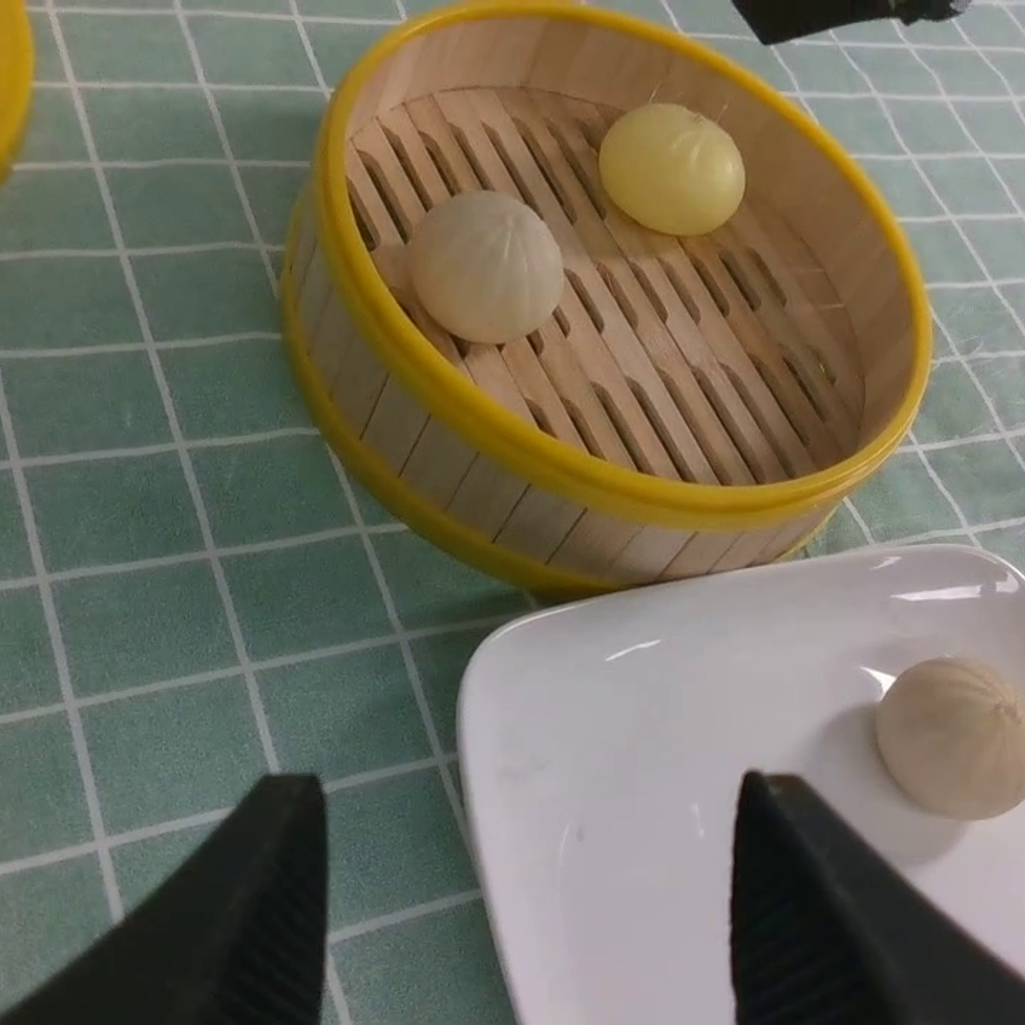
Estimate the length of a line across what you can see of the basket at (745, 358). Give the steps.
Real span ≈ 20.4 cm
Edges: (328, 110), (841, 496)
Span in pixels = √((841 - 328)² + (496 - 110)²) = 642 px
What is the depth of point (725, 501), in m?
0.386
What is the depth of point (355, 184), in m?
0.457
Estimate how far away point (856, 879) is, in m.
0.096
